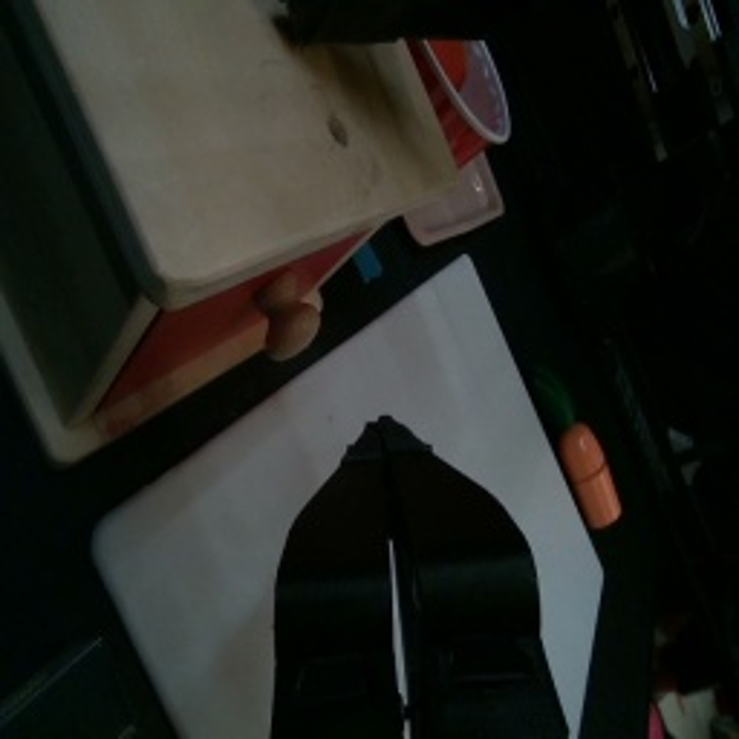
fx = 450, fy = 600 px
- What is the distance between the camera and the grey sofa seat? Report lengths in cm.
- This photo doesn't show any grey sofa seat.
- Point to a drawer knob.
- x=290, y=313
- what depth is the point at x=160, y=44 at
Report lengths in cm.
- Approx. 9.7 centimeters
